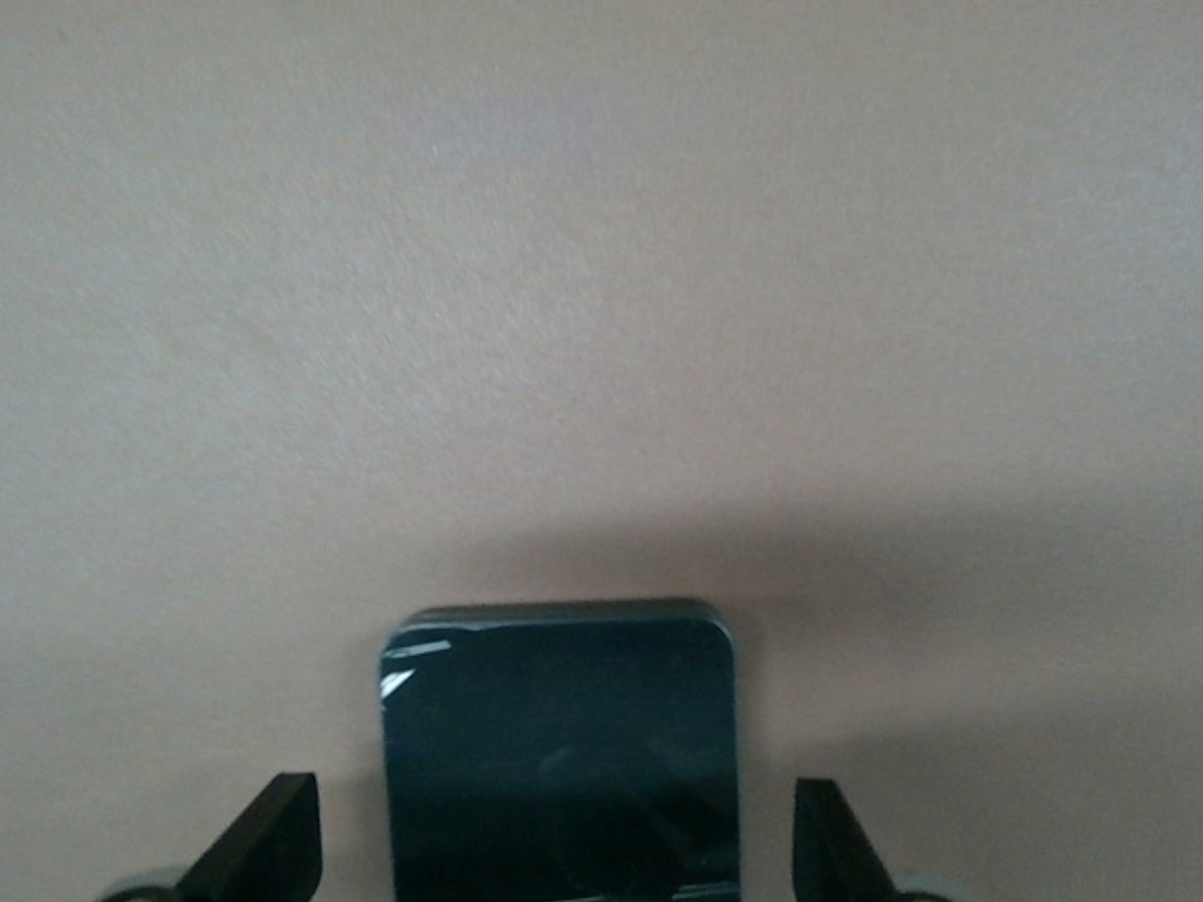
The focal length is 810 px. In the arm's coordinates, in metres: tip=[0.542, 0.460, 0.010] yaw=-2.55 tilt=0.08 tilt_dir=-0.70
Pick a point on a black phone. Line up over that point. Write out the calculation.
Black phone: at (562, 804)
Spot straight below the gripper: (564, 794)
Offset right in the image ≈ 0.000 m
Offset up in the image ≈ -0.002 m
Image right, in the arm's axes = (cos(yaw), sin(yaw)) = (cos(-2.55), sin(-2.55)) = (-0.830, -0.558)
Image up, in the arm's axes = (-sin(yaw), cos(yaw)) = (0.558, -0.830)
Move = offset right * image right + offset up * image up = 0.000 * (-0.830, -0.558) + (-0.002) * (0.558, -0.830) = (-0.001, 0.002) m
Target = tip + move = (0.542, 0.460) + (-0.001, 0.002) = (0.541, 0.462) m
Distance to move = sqrt((-0.001)^2 + 0.002^2) = 0.002 m
Lined up before moving (within 0.02 m)? 0.002 < 0.02, so yes
